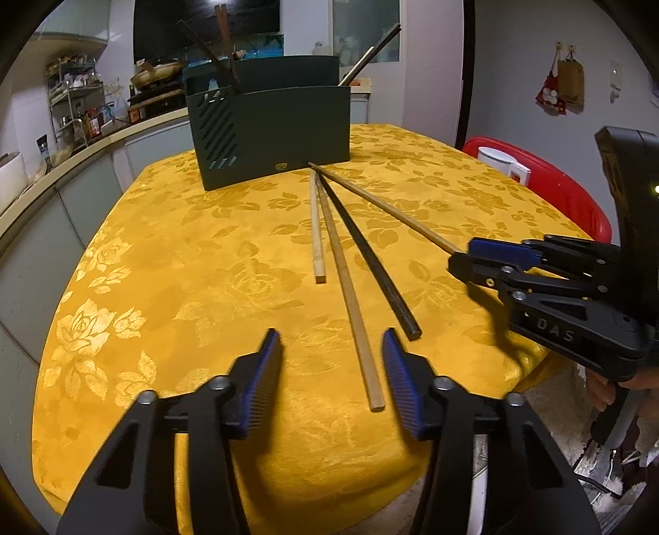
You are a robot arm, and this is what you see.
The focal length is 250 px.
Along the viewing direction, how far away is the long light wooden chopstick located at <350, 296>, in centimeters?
Approx. 14.8 centimeters.
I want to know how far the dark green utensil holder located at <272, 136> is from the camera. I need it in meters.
Approx. 0.279 meters.
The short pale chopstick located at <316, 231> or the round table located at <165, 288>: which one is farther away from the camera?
The short pale chopstick.
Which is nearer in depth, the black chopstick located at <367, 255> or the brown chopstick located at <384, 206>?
The black chopstick.
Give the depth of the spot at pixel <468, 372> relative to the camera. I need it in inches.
Approx. 4.4 inches.
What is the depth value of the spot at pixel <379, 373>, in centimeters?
Approx. 11.6 centimeters.
